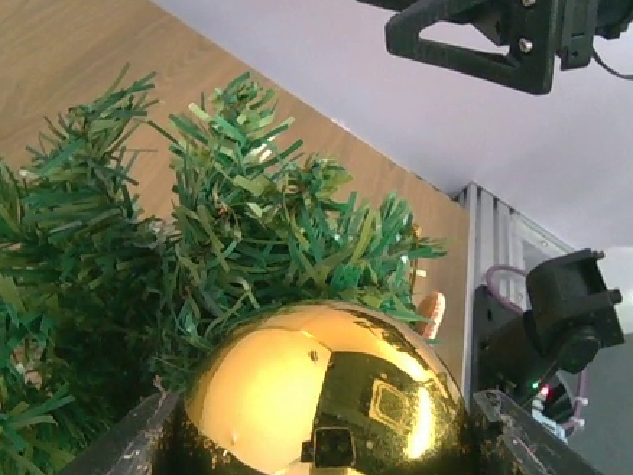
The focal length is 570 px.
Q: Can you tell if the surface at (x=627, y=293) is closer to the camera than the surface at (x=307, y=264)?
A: no
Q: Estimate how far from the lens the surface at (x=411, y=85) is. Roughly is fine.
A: about 744 mm
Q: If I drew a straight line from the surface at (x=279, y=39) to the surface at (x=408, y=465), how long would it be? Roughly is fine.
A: about 728 mm
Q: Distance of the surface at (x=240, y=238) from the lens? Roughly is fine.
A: about 145 mm
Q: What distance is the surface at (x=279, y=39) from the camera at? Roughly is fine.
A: about 742 mm
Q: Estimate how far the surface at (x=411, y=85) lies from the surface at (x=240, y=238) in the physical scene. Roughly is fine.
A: about 648 mm
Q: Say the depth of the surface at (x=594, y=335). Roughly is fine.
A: about 476 mm
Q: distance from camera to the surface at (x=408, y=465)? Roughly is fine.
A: about 79 mm
